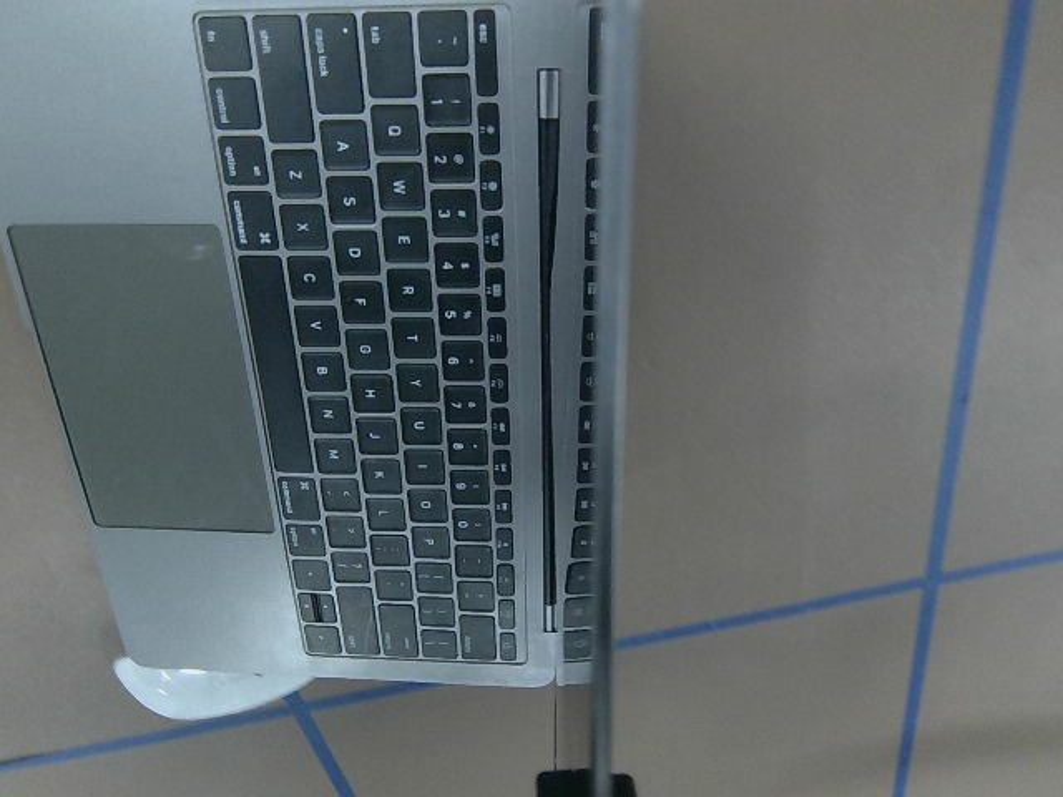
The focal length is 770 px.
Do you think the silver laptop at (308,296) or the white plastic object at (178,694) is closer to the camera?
The silver laptop.
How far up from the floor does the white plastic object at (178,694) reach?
30 millimetres.
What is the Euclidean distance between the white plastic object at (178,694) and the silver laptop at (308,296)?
254 millimetres.
